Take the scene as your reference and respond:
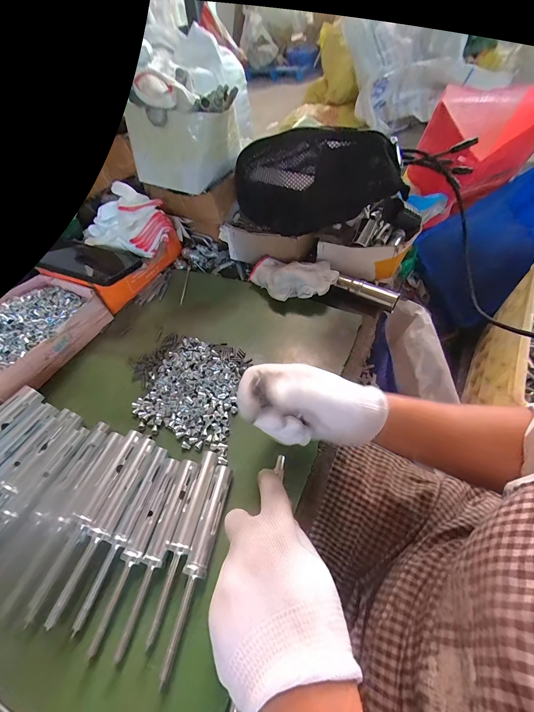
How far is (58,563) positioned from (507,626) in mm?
319

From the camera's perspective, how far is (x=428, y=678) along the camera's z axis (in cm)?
20.3

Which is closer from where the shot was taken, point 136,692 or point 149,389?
point 136,692

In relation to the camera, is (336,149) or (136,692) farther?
(336,149)

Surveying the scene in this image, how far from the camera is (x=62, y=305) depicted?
40.8 cm

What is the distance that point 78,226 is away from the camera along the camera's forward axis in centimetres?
50.3

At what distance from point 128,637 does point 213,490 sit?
0.382 feet

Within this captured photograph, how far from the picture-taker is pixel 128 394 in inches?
13.94

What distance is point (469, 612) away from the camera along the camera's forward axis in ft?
0.630

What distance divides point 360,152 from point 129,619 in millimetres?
574

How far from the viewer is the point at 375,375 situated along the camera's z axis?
0.598 meters

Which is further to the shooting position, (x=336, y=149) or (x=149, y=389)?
(x=336, y=149)

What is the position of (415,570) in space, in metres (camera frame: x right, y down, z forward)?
(0.156, 0.226, 0.298)

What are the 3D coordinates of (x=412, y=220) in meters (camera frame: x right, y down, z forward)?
(0.232, -0.216, 0.452)

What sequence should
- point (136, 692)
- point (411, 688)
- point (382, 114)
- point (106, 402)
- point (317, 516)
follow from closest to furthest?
point (136, 692) → point (411, 688) → point (106, 402) → point (317, 516) → point (382, 114)

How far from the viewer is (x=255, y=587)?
17.7 centimetres

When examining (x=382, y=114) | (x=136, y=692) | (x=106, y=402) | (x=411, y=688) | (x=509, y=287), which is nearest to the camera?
(x=136, y=692)

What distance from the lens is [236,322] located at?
0.413m

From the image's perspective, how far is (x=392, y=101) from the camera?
1.468 m

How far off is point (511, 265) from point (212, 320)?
89.7 centimetres

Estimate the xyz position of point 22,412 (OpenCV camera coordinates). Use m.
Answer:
(-0.256, 0.059, 0.297)

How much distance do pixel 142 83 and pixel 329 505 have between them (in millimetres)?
596

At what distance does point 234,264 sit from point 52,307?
0.929 ft
